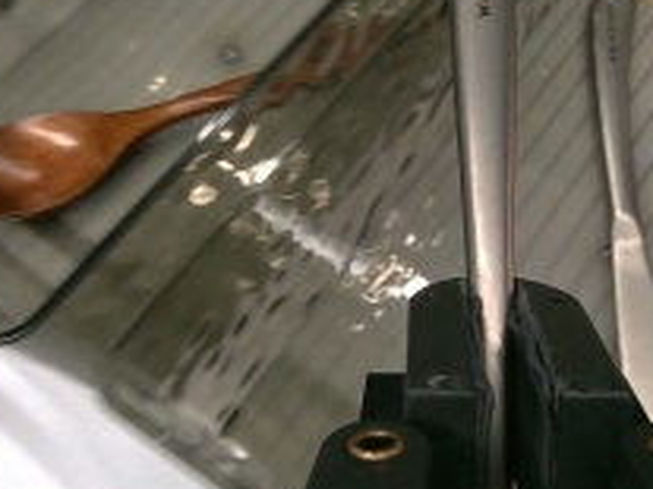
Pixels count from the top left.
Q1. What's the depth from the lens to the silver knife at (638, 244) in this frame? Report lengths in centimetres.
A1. 21.9 cm

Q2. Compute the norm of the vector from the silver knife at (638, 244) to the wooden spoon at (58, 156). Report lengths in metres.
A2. 0.206 m

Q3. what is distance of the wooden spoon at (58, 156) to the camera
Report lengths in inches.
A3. 10.3 in

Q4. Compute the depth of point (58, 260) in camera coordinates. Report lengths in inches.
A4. 10.2 in

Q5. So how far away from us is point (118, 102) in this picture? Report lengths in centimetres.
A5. 28.9 cm

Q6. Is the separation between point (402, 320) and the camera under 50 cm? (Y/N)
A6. Y

